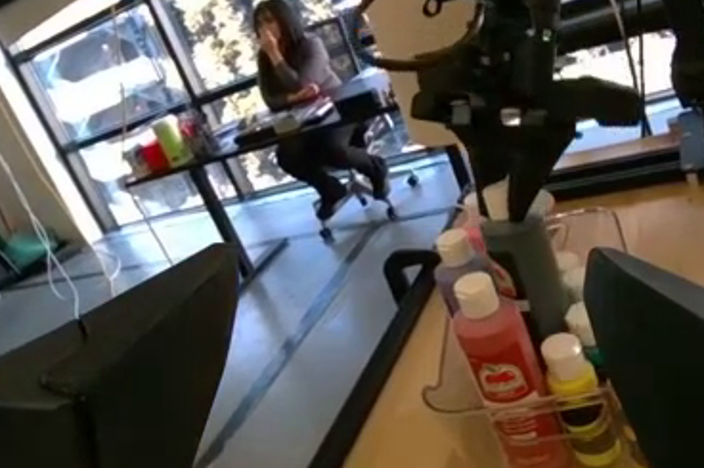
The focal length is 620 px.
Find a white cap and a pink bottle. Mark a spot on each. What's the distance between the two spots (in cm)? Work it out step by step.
White cap: pixel (561, 346), depth ≈ 44.0 cm
Pink bottle: pixel (488, 327), depth ≈ 43.2 cm
Gap across the image ≈ 5.6 cm
Depth gap = 44.0 − 43.2 = 0.8 cm
Distance = √(gap across the image² + depth gap²) = √(5.6² + 0.8²) = 5.7 cm
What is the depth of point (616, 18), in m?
1.176
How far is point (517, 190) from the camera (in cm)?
46.0
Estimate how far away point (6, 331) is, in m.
3.917
